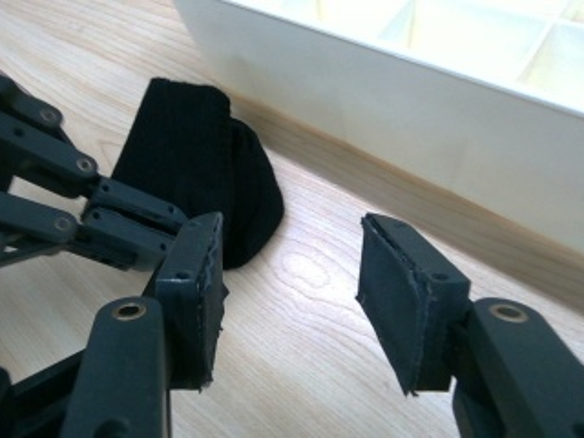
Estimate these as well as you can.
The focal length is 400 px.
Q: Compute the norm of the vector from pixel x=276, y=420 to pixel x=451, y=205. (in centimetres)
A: 12.2 centimetres
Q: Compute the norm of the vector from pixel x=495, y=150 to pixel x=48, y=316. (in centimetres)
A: 21.8 centimetres
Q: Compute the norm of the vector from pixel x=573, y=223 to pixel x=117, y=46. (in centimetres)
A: 30.3 centimetres
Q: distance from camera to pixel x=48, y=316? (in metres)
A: 0.197 metres
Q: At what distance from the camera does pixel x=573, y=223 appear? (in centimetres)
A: 15.1 centimetres
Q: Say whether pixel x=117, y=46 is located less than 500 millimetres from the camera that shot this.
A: yep
